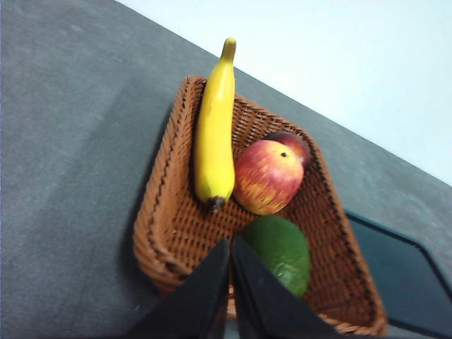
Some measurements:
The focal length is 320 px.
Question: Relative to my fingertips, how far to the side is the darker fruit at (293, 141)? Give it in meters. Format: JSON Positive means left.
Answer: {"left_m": -0.070}

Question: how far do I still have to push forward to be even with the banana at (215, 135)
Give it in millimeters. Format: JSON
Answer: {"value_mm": 209}

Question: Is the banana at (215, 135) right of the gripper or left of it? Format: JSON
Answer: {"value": "left"}

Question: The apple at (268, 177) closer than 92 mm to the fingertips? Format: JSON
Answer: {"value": false}

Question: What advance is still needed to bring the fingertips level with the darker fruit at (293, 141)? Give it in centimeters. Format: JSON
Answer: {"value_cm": 24.8}

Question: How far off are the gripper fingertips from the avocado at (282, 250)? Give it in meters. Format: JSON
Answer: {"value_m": 0.120}

